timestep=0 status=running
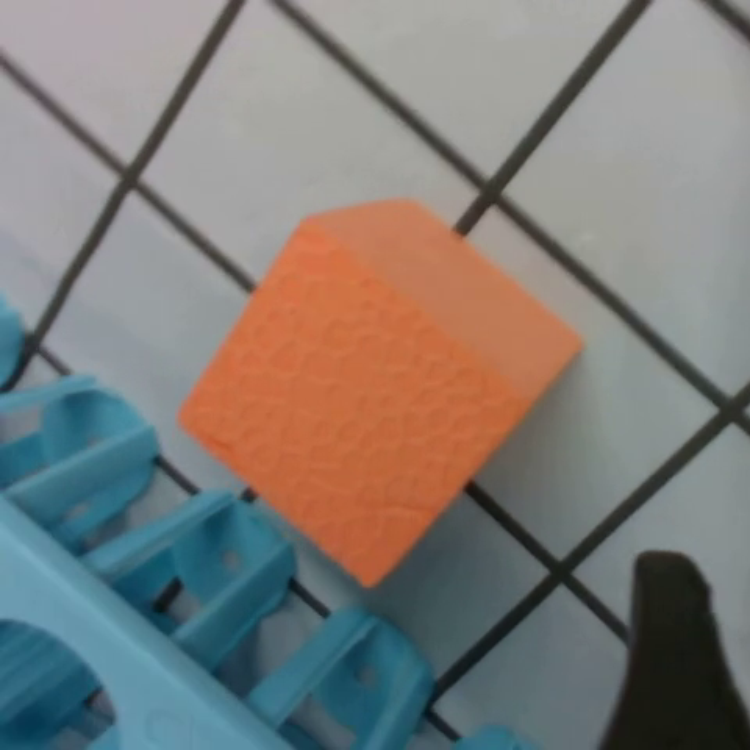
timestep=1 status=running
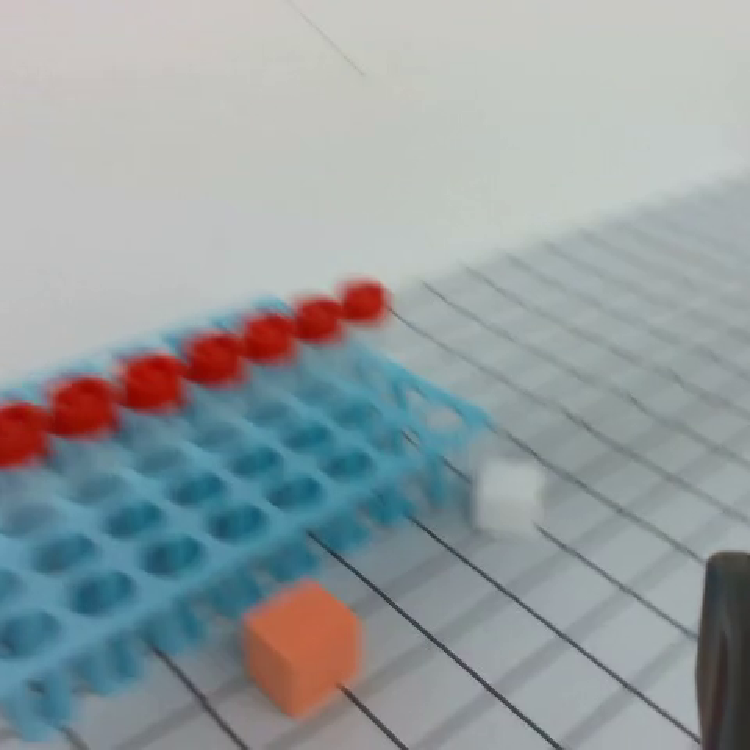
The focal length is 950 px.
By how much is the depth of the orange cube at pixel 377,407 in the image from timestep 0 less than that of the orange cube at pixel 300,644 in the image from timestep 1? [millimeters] 273 millimetres
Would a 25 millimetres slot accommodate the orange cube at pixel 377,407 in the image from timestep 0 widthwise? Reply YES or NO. NO
